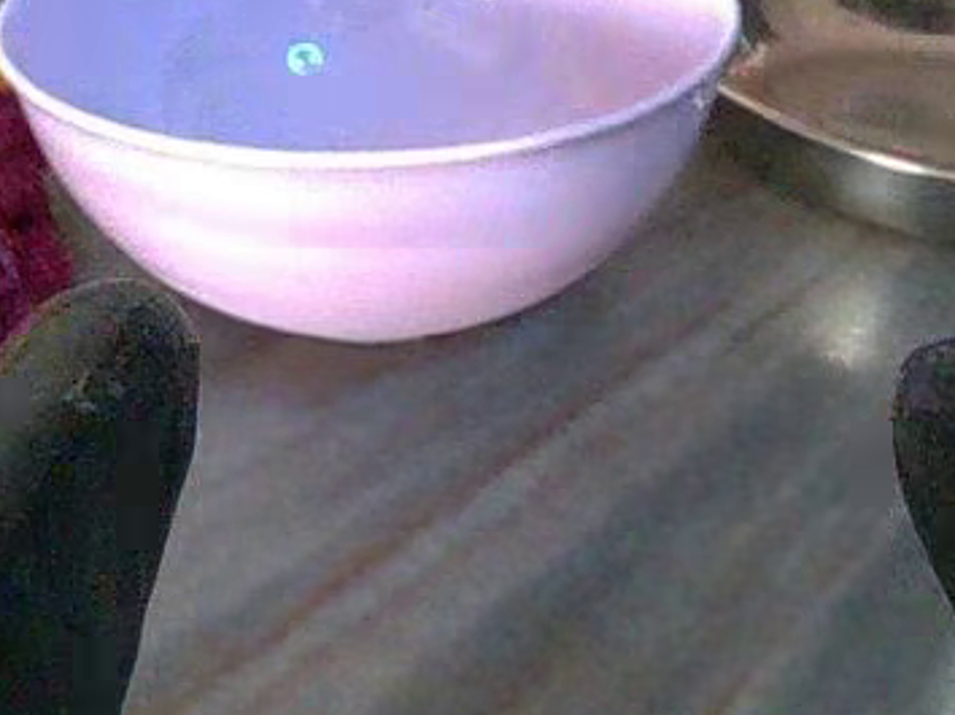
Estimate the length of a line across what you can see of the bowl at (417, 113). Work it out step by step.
Physical size ≈ 11.1 cm
Edge pixels: (25, 113), (705, 113)
Size in the image = 705 − 25 = 680 px
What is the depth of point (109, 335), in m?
0.084
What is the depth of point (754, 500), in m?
0.185
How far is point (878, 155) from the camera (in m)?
0.235
